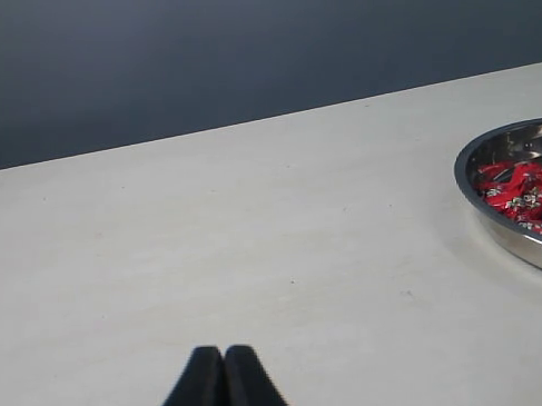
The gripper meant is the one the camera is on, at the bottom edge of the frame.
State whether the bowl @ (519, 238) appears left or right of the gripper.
right
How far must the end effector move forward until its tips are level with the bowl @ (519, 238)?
11 in
